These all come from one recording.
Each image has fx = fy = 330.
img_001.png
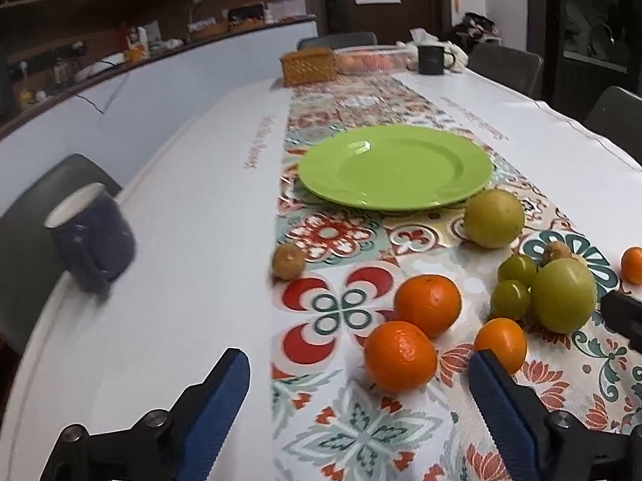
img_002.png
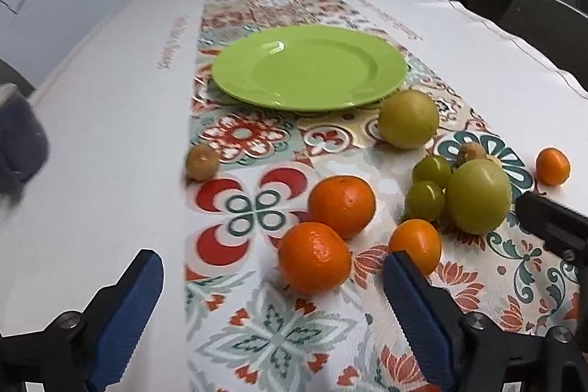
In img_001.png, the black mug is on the left.
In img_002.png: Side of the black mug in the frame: left.
